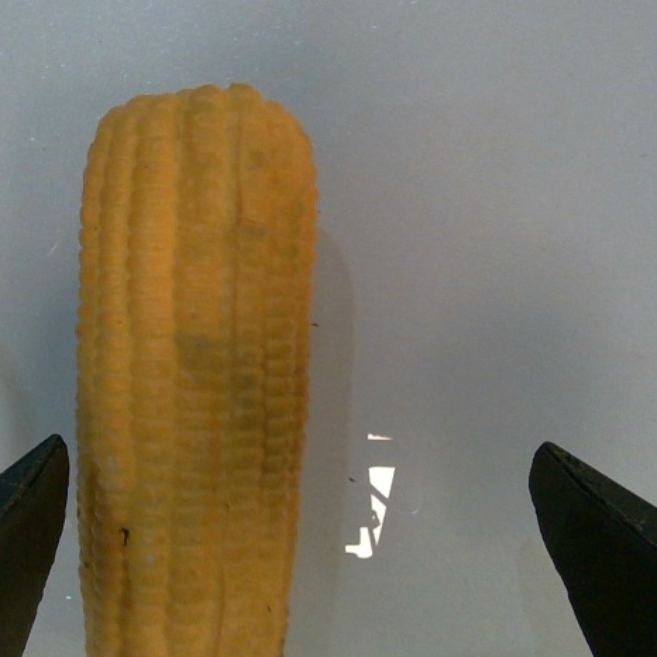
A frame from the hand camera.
**In the direction the gripper is pointing, how far off is the corn at 196,384? [cm]**
0.8

**need to line up on the corn at 196,384, how much each way
[cm] Positive means left and down.**
[1.8, -1.1]

